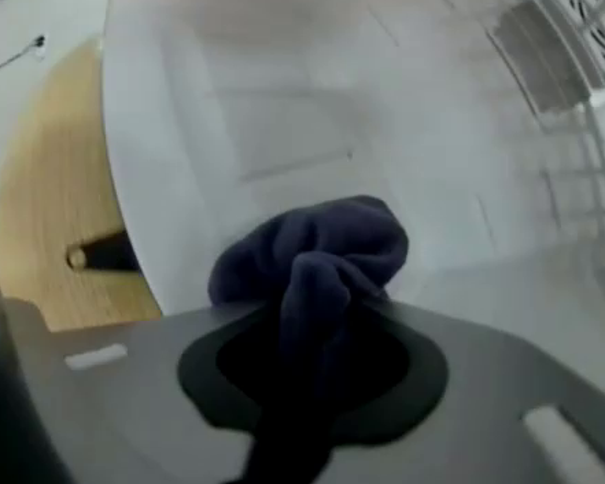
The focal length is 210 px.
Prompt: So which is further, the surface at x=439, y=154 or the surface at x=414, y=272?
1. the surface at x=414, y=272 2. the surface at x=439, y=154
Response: 1

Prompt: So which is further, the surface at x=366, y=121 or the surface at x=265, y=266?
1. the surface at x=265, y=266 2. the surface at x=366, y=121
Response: 2

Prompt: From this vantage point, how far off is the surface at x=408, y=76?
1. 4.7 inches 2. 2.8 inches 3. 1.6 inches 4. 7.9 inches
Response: 1

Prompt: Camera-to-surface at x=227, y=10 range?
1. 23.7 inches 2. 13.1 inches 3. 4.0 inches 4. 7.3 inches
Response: 3

